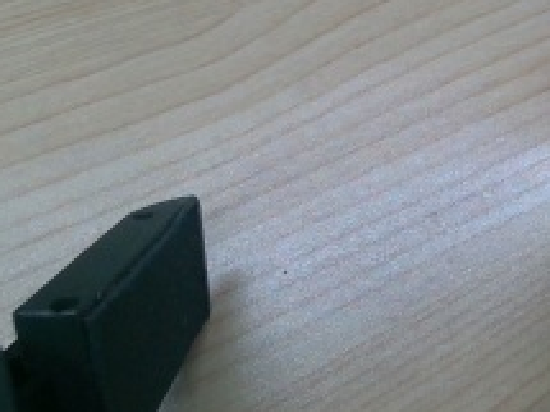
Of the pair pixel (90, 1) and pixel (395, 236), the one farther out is pixel (90, 1).
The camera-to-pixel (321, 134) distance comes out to 4.8 in.
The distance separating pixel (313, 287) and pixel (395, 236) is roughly 0.8 in.
